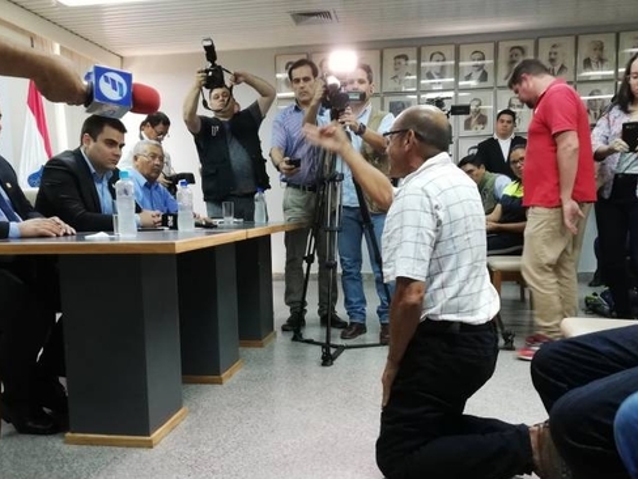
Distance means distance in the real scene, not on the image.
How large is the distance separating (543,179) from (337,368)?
4.17 ft

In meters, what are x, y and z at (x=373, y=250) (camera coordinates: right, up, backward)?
(0.29, -0.06, -3.06)

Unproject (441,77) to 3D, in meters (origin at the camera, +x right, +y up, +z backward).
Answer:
(1.10, 1.46, -5.18)

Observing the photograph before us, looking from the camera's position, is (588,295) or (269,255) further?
(588,295)

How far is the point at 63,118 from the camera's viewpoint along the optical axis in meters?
4.58

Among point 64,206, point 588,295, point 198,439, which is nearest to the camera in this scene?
point 198,439

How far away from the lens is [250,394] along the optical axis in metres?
2.26

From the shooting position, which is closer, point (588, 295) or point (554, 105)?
point (554, 105)

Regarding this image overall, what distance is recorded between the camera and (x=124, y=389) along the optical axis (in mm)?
1770

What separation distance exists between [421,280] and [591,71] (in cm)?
452

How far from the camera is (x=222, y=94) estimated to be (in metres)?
3.33

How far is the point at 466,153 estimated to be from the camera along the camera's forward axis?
206 inches

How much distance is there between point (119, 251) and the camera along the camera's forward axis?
1.60 metres

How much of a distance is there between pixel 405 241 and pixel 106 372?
1.06m

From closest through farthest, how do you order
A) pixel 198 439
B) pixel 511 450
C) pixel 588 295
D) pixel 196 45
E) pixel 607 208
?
pixel 511 450 → pixel 198 439 → pixel 607 208 → pixel 588 295 → pixel 196 45

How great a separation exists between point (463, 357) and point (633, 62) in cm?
217

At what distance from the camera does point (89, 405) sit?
1.79 m

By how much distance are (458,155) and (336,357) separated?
10.2 feet

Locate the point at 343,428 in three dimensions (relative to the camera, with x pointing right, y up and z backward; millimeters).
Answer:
(80, -635, -1906)

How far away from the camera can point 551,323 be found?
271cm

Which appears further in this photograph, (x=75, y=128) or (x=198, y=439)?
(x=75, y=128)

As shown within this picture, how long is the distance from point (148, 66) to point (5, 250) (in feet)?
14.0

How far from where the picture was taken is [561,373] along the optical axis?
1352 millimetres
